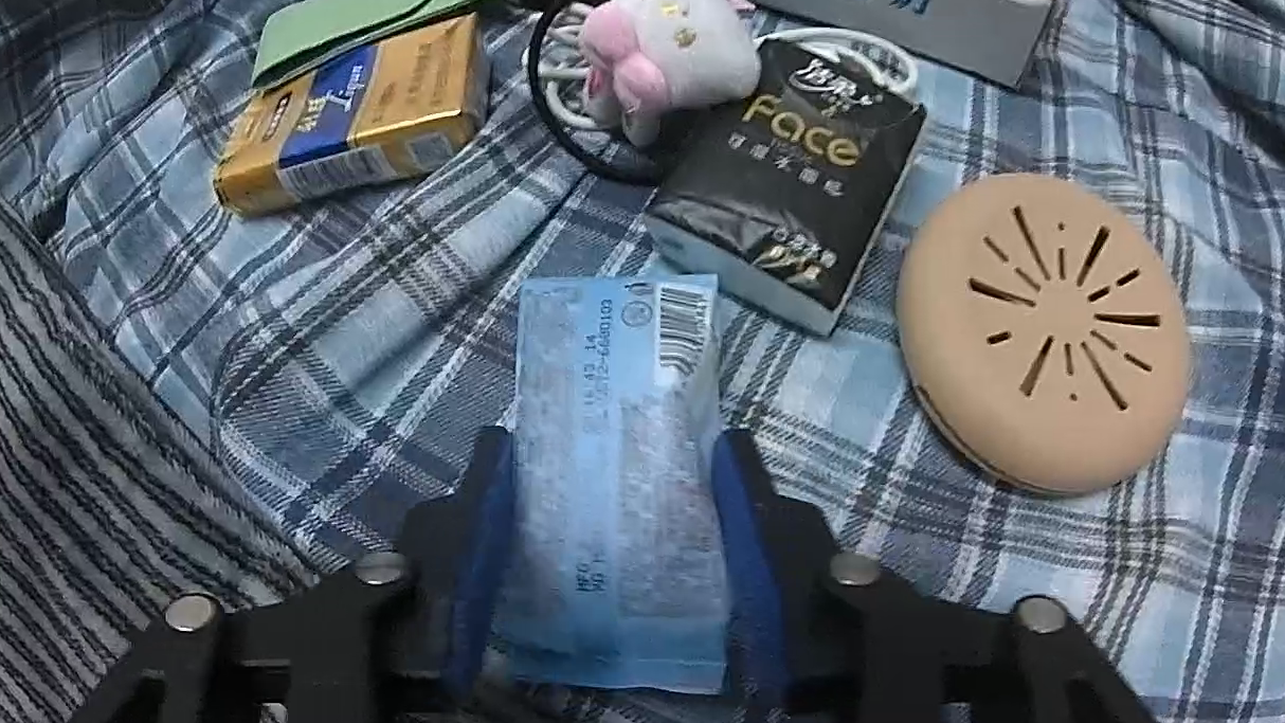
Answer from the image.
<question>For the tan round slotted disc to end up at the black Face tissue pack, does it shift right or left?
A: left
B: right</question>
<answer>A: left</answer>
<question>camera frame: the location of the light blue snack packet at [618, 577] relative to the tan round slotted disc at [1042, 323], as left/right, up/down, forward/back distances?
A: right: 95 millimetres; down: 40 millimetres; back: 21 millimetres
B: right: 95 millimetres; up: 40 millimetres; back: 21 millimetres
C: left: 95 millimetres; down: 40 millimetres; back: 21 millimetres
D: left: 95 millimetres; up: 40 millimetres; back: 21 millimetres</question>
<answer>C: left: 95 millimetres; down: 40 millimetres; back: 21 millimetres</answer>
<question>The small pink-and-white plush is the target. Which way does the tan round slotted disc have to move in the image to reach it, right or left?
A: right
B: left</question>
<answer>B: left</answer>
<question>Would a robot that picked up the light blue snack packet and carried it to the small pink-and-white plush need to move it farther from the camera or closer to the camera?
A: farther
B: closer</question>
<answer>A: farther</answer>
<question>Does the light blue snack packet have a width larger than 60 millimetres?
A: No
B: Yes</question>
<answer>A: No</answer>
<question>On screen, must the small pink-and-white plush move down or up to reach the tan round slotted disc?
A: down
B: up</question>
<answer>A: down</answer>
<question>Is the black Face tissue pack over 63 millimetres wide?
A: Yes
B: No</question>
<answer>B: No</answer>
<question>For reaching the tan round slotted disc, does the black Face tissue pack go up or down in the picture?
A: down
B: up</question>
<answer>A: down</answer>
